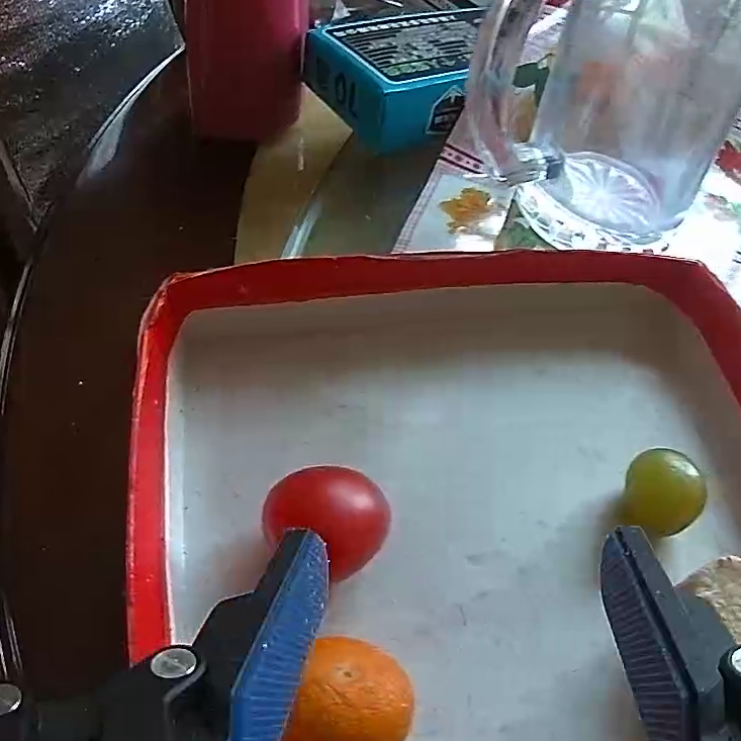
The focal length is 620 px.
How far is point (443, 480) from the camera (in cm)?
19.0
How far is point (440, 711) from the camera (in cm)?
15.0
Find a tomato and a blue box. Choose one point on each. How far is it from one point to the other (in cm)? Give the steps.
Tomato: at (339, 503), depth ≈ 15.5 cm
Blue box: at (394, 75), depth ≈ 27.1 cm
Difference across the image ≈ 17.7 cm
Depth difference = 27.1 − 15.5 = 11.6 cm
Total distance = √(difference across the image² + depth difference²) = √(17.7² + 11.6²) = 21.2 cm
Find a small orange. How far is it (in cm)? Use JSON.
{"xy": [350, 718], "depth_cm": 12.1}
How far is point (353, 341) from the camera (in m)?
0.209
